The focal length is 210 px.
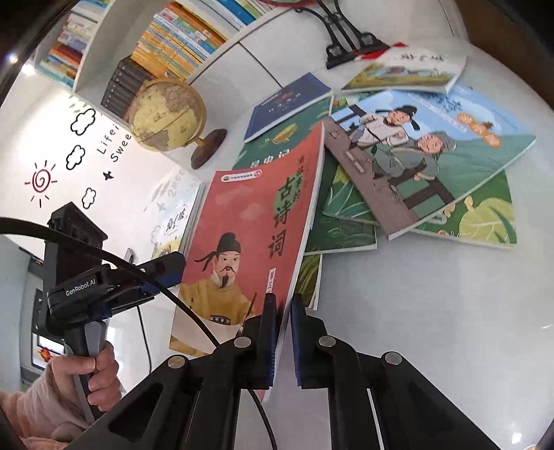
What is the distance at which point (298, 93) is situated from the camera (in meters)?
0.325

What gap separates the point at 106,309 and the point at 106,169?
1.798 m

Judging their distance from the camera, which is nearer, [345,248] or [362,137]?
[345,248]

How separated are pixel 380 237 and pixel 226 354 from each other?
0.452ft

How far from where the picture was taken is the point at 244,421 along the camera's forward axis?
151mm

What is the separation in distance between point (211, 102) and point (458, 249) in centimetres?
62.6

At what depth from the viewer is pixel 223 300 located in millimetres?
173

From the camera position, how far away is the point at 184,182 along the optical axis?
0.531m

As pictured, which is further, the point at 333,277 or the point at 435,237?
the point at 333,277

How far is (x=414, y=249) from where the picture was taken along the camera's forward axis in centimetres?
13.5

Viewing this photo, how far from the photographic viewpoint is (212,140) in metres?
0.487

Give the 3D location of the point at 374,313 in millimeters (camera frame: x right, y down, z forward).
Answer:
(67, 48, 135)

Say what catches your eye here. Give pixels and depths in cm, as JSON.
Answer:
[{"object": "red book", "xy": [249, 242], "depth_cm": 17.8}]

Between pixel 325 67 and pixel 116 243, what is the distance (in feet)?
5.653

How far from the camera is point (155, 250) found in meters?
0.449

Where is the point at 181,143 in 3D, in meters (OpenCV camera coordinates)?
(-0.241, -0.250, 0.442)

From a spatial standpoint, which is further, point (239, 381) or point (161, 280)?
point (161, 280)

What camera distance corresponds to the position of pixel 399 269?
13.7 centimetres
